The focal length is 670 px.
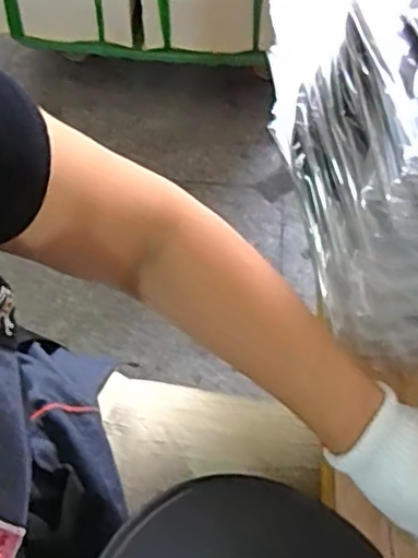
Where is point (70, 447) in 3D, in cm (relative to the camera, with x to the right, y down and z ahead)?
(-10.2, 11.9, 50.3)

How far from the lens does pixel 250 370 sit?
459mm

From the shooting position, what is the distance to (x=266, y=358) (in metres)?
0.45

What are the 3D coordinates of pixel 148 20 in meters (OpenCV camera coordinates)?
(-0.151, -0.650, 1.605)

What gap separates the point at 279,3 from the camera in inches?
23.07

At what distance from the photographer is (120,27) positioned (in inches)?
64.32

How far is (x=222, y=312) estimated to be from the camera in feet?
1.42

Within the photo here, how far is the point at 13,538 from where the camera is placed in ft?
1.10

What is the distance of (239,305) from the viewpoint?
0.43 metres

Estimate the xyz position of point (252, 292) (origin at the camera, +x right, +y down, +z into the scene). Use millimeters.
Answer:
(27, 6, 439)

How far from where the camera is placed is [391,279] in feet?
1.47

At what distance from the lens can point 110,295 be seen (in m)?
1.52
